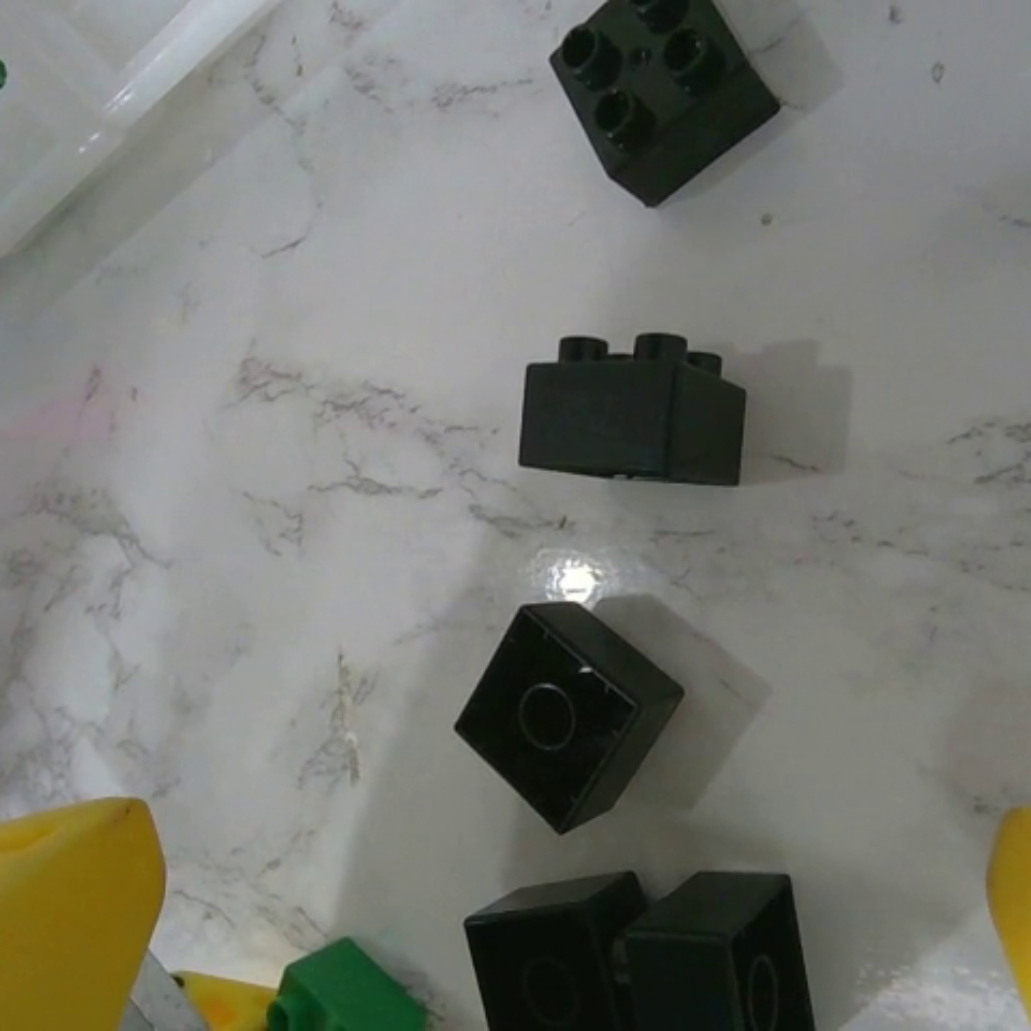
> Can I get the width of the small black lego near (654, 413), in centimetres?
2.5 centimetres
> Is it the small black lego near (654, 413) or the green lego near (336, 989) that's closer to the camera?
The small black lego
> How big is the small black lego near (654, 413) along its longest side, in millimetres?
42 millimetres
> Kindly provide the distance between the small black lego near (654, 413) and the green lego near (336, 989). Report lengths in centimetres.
16.3 centimetres
